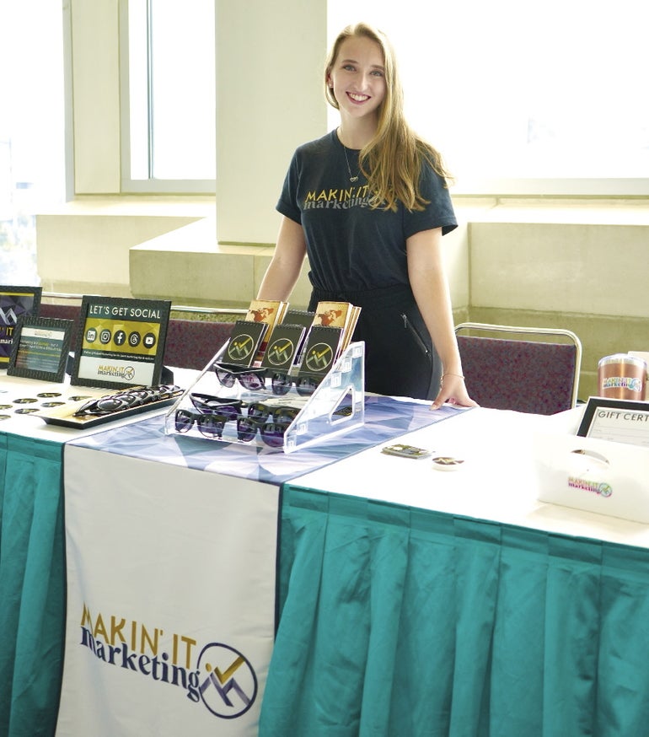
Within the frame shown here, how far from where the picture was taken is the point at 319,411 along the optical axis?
5.36 ft

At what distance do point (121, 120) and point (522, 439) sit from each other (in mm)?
3490

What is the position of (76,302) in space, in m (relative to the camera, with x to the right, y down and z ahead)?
(-1.15, -0.31, 4.17)

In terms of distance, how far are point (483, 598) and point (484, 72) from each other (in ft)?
9.86

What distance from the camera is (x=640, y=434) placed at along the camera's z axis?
4.25ft

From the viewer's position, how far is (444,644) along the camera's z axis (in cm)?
125

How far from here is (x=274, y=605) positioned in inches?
54.4

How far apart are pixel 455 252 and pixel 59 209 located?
7.54ft

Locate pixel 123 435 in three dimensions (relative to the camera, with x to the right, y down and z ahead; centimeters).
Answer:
(-37, 12, 165)

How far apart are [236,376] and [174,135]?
3.13 meters

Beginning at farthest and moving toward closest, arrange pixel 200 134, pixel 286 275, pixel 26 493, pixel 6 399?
pixel 200 134 > pixel 286 275 > pixel 6 399 > pixel 26 493

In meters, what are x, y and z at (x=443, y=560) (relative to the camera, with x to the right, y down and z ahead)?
(0.16, 0.26, 1.25)

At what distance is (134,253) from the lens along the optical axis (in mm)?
3785

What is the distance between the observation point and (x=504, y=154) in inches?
150

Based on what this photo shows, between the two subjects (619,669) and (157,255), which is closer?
(619,669)

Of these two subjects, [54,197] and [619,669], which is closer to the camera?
[619,669]

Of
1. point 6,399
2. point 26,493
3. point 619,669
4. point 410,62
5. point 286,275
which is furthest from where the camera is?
point 410,62

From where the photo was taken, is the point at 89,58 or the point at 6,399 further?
the point at 89,58

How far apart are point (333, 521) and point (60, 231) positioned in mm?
3503

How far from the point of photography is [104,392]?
2023 mm

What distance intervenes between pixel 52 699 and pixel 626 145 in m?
2.92

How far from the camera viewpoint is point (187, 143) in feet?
14.8

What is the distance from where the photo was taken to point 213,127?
14.6 ft
